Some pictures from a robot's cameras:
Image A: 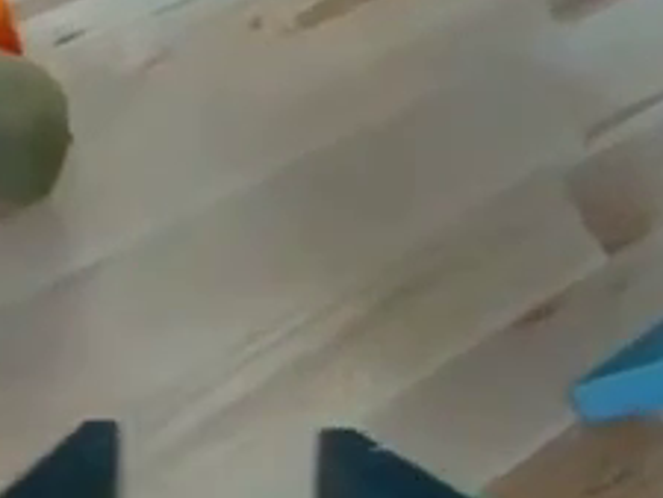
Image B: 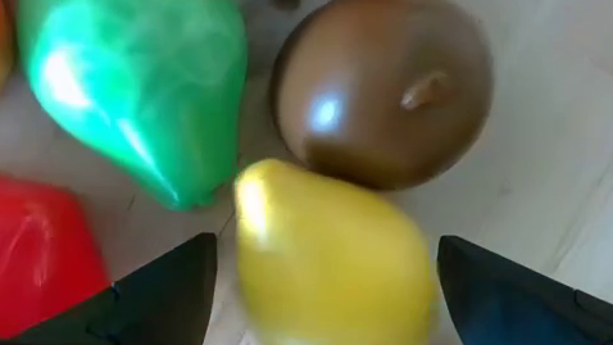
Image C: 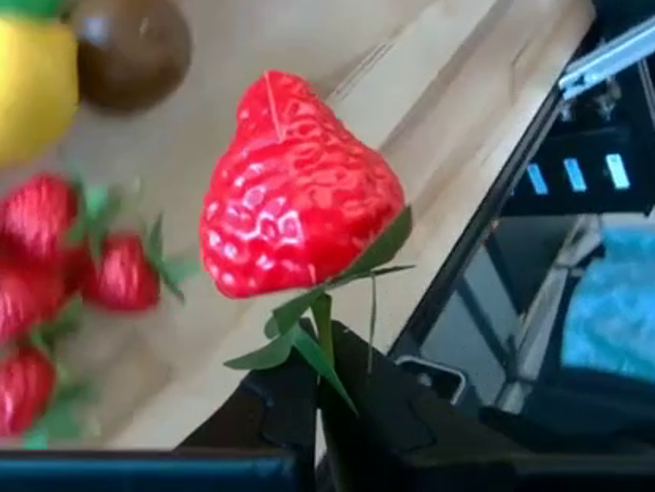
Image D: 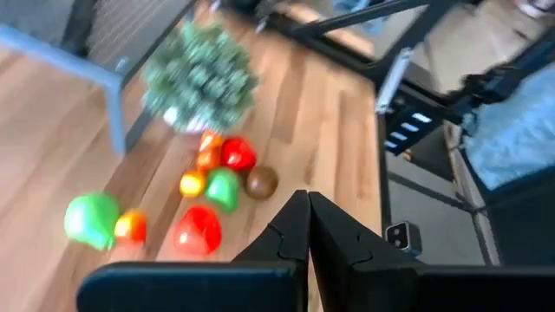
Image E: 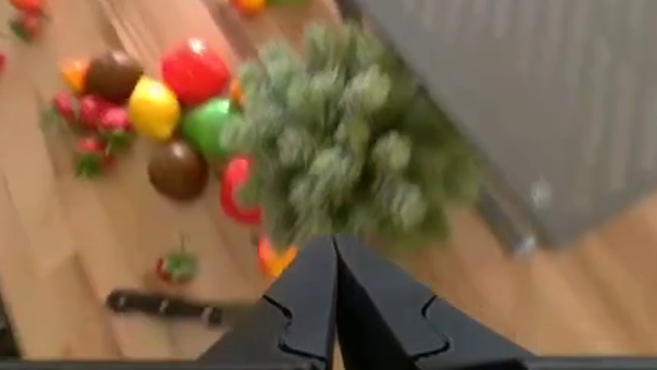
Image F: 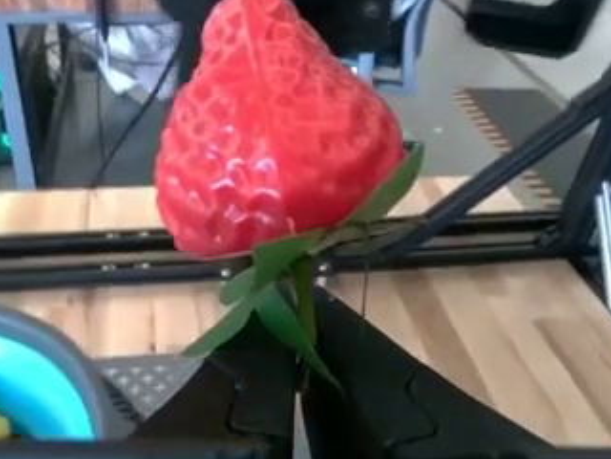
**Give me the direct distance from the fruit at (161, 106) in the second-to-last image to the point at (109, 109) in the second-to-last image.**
Roughly 64 mm

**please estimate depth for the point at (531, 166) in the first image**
Roughly 407 mm

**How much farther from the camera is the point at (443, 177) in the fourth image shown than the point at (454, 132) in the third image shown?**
1726 mm

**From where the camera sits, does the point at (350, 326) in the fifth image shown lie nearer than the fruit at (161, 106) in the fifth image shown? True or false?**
True

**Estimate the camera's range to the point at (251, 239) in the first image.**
Roughly 342 mm

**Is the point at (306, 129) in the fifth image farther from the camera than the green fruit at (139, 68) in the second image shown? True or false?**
True

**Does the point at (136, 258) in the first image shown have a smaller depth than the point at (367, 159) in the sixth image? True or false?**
False

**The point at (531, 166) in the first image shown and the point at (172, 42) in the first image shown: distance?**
Roughly 152 mm

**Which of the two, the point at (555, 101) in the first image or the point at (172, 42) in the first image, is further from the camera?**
The point at (555, 101) in the first image

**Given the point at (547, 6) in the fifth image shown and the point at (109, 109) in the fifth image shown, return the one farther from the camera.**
The point at (109, 109) in the fifth image shown

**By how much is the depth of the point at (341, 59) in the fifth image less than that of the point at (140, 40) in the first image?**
75 mm

